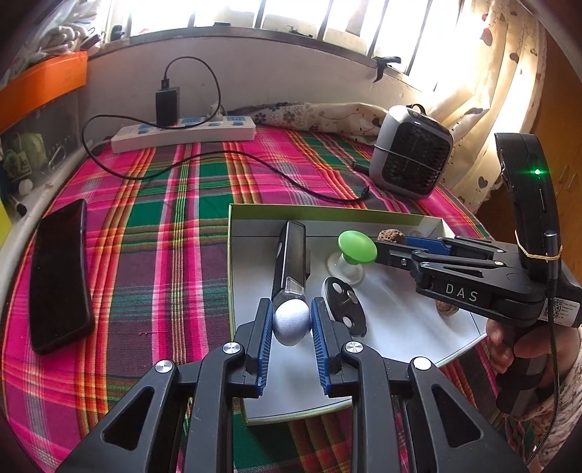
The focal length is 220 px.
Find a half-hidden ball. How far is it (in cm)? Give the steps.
Position in the image: (291, 322)
Opposite edges: (291, 298), (291, 346)
Size in pixels = 346 - 298 = 48 px
Real size ~ 2.5 cm
Depth = focal length * real size / size in pixels = 220 * 2.5 / 48 = 11.5 cm
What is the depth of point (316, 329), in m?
0.096
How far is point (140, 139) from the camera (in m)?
0.270
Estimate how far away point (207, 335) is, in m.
0.129
